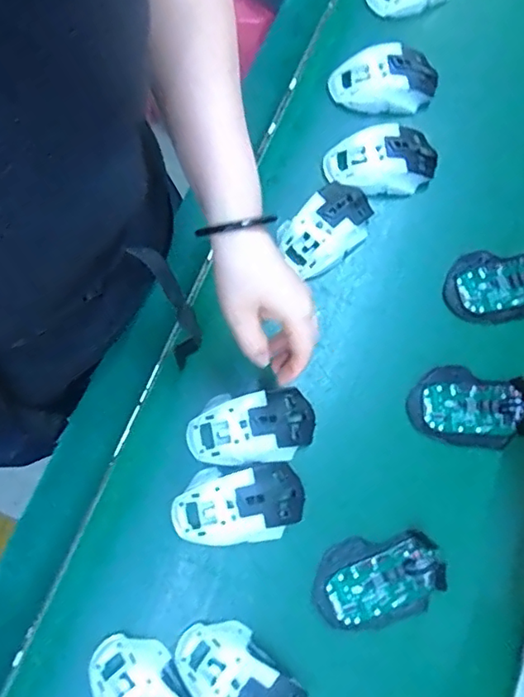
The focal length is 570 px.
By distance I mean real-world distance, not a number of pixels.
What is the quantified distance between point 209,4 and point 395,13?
383 millimetres

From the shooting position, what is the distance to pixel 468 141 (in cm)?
80.6

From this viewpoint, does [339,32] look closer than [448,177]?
Yes

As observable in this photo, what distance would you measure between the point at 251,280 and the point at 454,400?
0.259m

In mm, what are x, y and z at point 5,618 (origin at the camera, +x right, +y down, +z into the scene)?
(-223, 234, 484)

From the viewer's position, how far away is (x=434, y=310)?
0.581m

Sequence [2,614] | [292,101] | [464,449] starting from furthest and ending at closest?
[292,101] > [464,449] > [2,614]

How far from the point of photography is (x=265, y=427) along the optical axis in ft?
1.657

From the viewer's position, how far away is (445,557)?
20.36 inches

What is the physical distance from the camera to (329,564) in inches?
20.10

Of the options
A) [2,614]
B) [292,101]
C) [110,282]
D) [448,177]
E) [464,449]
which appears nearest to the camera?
[110,282]

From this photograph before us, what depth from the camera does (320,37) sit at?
65.8cm

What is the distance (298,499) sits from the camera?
516 millimetres

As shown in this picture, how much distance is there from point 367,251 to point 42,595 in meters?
0.448

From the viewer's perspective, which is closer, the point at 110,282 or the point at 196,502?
the point at 110,282

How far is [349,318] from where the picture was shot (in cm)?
57.1

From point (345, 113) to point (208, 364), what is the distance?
0.315m

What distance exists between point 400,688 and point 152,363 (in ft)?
1.185

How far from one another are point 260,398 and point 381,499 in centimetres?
14.7

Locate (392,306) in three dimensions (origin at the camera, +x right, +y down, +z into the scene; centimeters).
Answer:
(13.0, -4.2, 57.5)

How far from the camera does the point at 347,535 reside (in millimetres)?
519

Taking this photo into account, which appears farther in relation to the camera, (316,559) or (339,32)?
(339,32)

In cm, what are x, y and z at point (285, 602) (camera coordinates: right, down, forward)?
(2.0, 22.3, 50.3)
